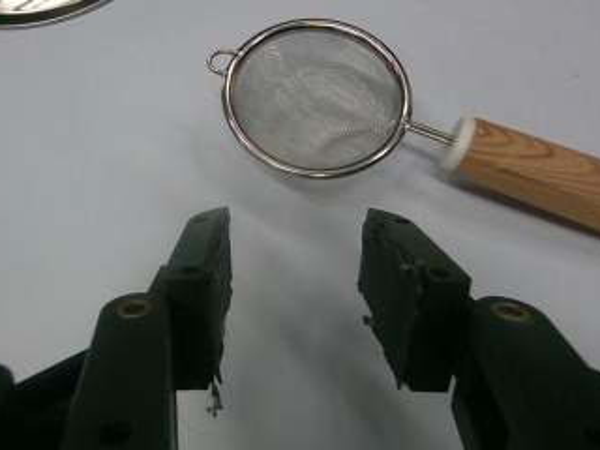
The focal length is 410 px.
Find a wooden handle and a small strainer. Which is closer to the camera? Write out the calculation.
Wooden handle: pixel (561, 180), depth ≈ 13.2 cm
Small strainer: pixel (315, 96), depth ≈ 17.5 cm
Comparison: 13.2 < 17.5
Answer: wooden handle
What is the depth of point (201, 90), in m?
0.193
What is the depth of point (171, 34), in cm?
21.2
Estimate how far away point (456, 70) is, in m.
0.189
